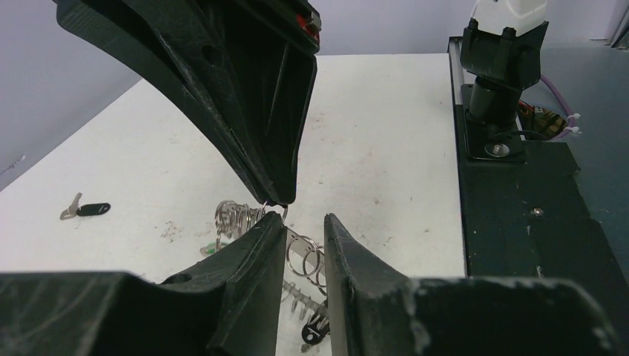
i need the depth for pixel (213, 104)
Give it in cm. 14.0 centimetres
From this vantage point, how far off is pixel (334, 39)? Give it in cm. 75.8 centimetres
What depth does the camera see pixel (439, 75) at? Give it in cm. 60.3 centimetres
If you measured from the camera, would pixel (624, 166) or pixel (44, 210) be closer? Pixel (624, 166)
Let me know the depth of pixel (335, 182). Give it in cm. 43.5 centimetres
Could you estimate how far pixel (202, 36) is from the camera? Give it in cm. 11.9 centimetres
